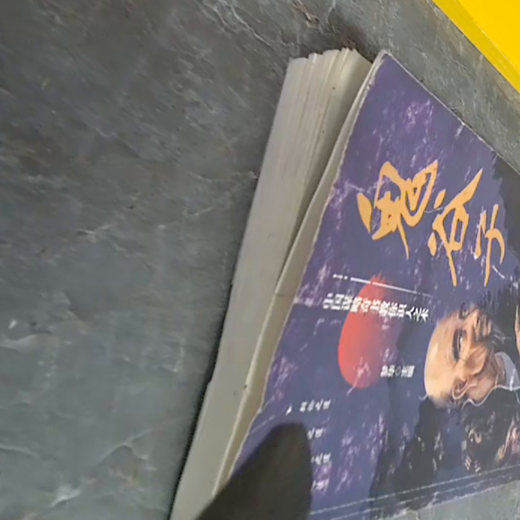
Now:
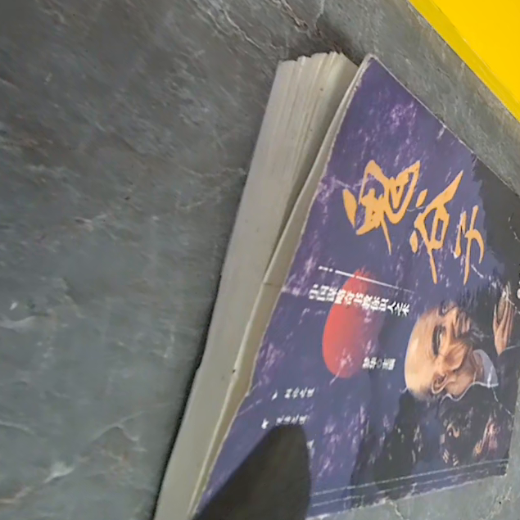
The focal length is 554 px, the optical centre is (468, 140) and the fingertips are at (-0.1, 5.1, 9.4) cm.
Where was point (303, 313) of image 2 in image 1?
[317, 323]
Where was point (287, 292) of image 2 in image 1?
[300, 303]
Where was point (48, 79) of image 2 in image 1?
[45, 84]
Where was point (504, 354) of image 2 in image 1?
out of view
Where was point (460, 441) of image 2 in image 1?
[482, 447]
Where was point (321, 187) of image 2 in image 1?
[334, 193]
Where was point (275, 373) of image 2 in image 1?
[289, 387]
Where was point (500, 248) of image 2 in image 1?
out of view
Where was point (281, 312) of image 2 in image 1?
[294, 324]
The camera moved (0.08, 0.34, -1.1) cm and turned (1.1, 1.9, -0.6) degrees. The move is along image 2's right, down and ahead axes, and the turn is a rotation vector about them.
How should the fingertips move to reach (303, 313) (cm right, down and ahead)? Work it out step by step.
Same point in image 1: (317, 323)
Lens distortion: small
Corrected for the turn = (317, 323) rotated by (-1.1, -1.9, 0.6) degrees = (294, 335)
Parallax in y = 335 - 313 = 22 px
Pixels from centre = 335 - 140 = 195 px
Depth = (focal length * move down - pixels from centre * move ahead) / parallax = (554 * 0.34 - 195 * (-1.1)) / 22 = (188.36 - (-214.5)) / 22 = 402.86 / 22 = 18.3 cm
Right of the camera ~ -5.5 cm
Down from the camera ~ 5.4 cm
Offset = (right, down, depth) - fingertips = (-5.5, 5.4, 18.3) - (-0.1, 5.1, 9.4) = (-5.4, 0.3, 8.9) cm
If I closed now, would that point be between the fingertips? no
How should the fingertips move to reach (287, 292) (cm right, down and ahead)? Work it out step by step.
Same point in image 1: (300, 303)
Lens distortion: small
Corrected for the turn = (300, 303) rotated by (-1.1, -1.9, 0.6) degrees = (277, 315)
Parallax in y = 315 - 292 = 23 px
Pixels from centre = 315 - 140 = 175 px
Depth = (focal length * move down - pixels from centre * move ahead) / parallax = (554 * 0.34 - 175 * (-1.1)) / 23 = (188.36 - (-192.5)) / 23 = 380.86 / 23 = 16.6 cm
Right of the camera ~ -5.4 cm
Down from the camera ~ 4.3 cm
Offset = (right, down, depth) - fingertips = (-5.4, 4.3, 16.6) - (-0.1, 5.1, 9.4) = (-5.3, -0.8, 7.2) cm
If I closed now, would that point be between the fingertips? no
